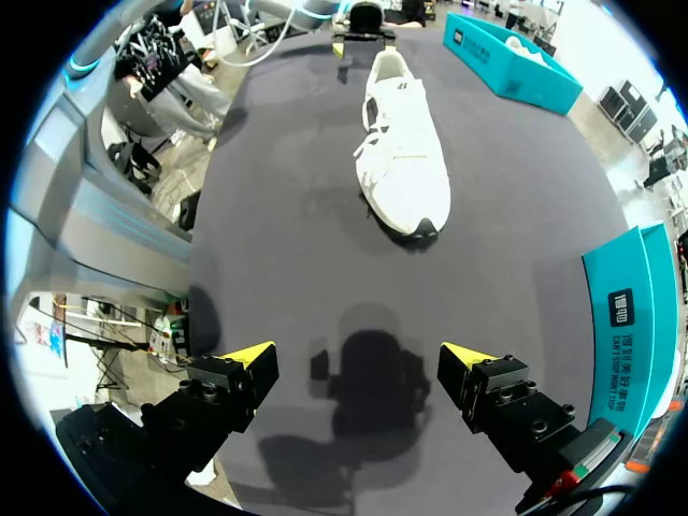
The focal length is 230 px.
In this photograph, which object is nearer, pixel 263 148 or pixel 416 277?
pixel 416 277

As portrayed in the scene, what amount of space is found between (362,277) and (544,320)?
0.870 ft

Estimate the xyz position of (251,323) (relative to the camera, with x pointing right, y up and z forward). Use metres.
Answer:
(-0.137, -0.074, 0.257)

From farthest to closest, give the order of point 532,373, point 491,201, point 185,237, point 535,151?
point 185,237 > point 535,151 > point 491,201 > point 532,373

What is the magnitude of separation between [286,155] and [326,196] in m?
0.114

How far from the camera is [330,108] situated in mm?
348

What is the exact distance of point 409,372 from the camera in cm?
23.2

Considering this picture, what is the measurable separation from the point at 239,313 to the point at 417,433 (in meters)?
0.271

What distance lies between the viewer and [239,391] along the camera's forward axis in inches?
2.52

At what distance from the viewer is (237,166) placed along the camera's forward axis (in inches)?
12.84

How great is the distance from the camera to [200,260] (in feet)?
0.932

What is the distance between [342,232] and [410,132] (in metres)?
0.147

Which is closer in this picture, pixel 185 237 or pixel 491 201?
pixel 491 201

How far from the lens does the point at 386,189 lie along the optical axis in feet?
0.756

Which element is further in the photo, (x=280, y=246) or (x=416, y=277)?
(x=280, y=246)

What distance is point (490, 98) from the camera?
13.71 inches

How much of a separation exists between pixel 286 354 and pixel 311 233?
0.153 m

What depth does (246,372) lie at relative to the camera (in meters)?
0.073

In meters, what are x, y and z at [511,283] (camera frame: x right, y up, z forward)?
(0.200, -0.025, 0.249)

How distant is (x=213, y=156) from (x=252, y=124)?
0.332ft

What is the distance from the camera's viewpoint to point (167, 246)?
46.9 centimetres

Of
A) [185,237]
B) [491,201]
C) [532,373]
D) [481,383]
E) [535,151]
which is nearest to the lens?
[481,383]

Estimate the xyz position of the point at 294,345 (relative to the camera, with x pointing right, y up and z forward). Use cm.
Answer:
(-7.7, -9.6, 24.7)
